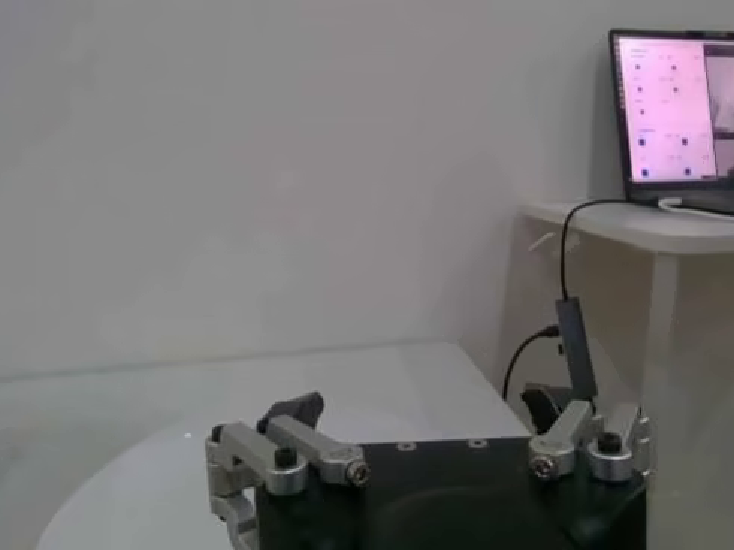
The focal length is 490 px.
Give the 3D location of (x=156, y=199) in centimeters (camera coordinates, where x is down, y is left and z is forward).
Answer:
(-10.7, 29.8, 71.9)

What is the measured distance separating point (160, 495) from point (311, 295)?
0.390 meters

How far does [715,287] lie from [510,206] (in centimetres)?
41.2

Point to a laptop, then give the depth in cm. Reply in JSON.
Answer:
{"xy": [716, 96], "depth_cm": 72.5}

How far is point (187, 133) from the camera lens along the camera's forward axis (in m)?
0.702

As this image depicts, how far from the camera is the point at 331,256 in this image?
770 millimetres

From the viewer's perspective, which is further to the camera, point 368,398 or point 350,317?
point 350,317

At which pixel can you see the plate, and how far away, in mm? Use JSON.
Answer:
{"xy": [141, 480], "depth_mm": 464}

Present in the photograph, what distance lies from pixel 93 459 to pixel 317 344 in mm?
356

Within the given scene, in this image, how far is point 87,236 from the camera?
0.721 metres

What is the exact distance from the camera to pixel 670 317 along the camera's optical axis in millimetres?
627

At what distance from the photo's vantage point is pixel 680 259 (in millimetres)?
615

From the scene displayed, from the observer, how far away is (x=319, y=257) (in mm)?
768

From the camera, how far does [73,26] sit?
2.154 feet

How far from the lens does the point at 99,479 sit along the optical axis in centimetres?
46.2

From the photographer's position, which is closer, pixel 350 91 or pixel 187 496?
pixel 187 496

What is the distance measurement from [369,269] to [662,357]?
44.0cm

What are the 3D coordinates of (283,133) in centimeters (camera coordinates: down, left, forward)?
(-20.2, 11.9, 71.7)

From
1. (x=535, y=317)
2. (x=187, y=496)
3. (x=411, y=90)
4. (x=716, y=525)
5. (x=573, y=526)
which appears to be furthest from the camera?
(x=716, y=525)
